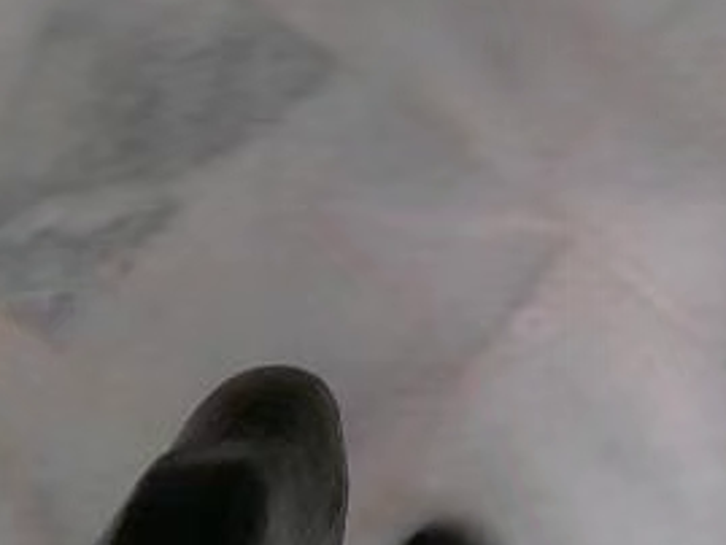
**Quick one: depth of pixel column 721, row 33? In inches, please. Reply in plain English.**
Pixel column 721, row 33 lies at roughly 26.4 inches from the camera.

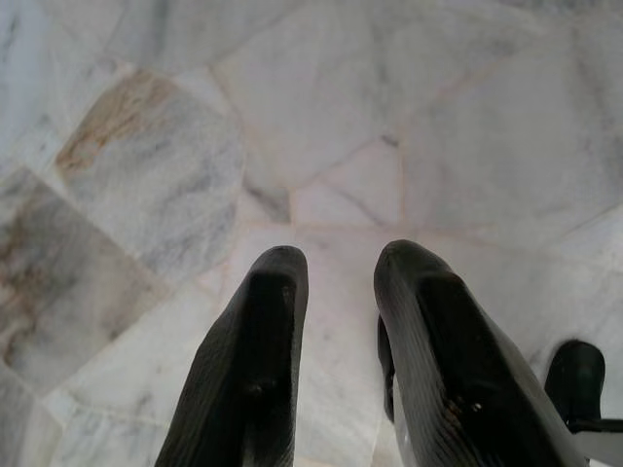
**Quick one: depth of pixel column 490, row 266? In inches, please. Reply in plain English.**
Pixel column 490, row 266 lies at roughly 25.8 inches from the camera.

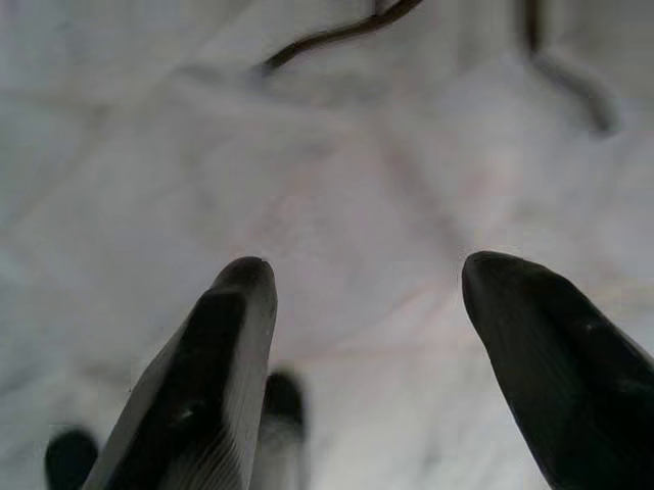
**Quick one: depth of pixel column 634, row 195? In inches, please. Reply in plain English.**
Pixel column 634, row 195 lies at roughly 31.9 inches from the camera.

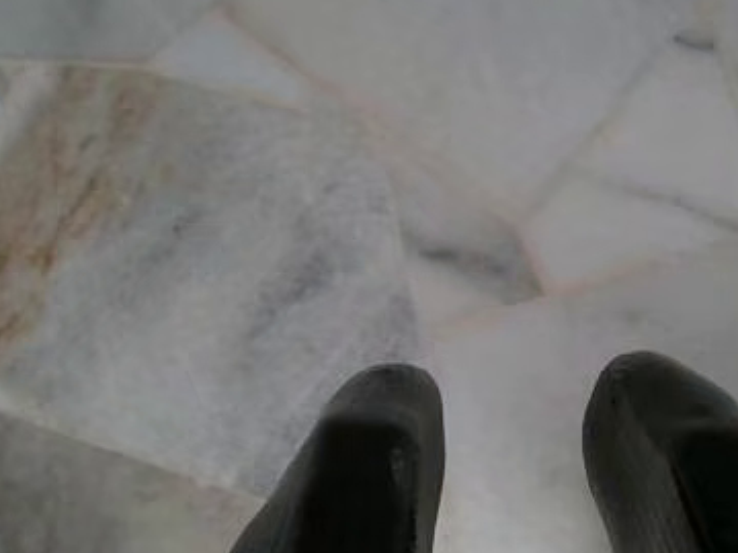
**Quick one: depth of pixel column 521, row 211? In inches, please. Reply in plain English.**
Pixel column 521, row 211 lies at roughly 26.6 inches from the camera.

